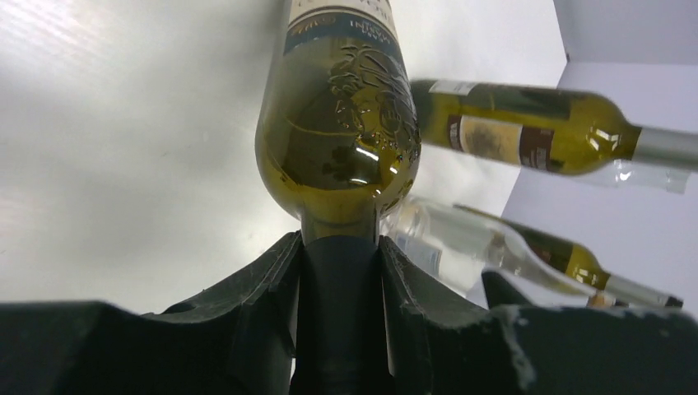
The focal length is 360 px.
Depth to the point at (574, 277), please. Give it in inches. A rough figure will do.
Estimated at 17 inches.
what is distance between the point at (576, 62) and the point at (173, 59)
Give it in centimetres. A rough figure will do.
Around 87 centimetres.
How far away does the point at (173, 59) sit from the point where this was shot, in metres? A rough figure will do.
It's 0.23 metres away.
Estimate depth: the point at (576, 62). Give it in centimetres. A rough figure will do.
80 centimetres, roughly.
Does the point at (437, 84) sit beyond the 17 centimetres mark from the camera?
Yes
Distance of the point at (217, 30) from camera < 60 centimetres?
Yes
